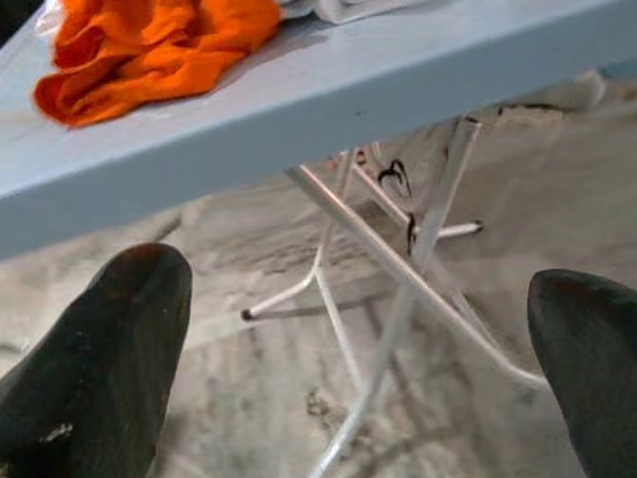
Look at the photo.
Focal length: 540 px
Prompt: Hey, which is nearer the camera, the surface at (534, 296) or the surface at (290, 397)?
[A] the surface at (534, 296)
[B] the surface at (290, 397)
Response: A

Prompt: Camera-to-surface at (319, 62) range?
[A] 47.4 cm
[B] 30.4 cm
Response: B

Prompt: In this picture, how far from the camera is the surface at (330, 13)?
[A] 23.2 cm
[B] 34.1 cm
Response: B

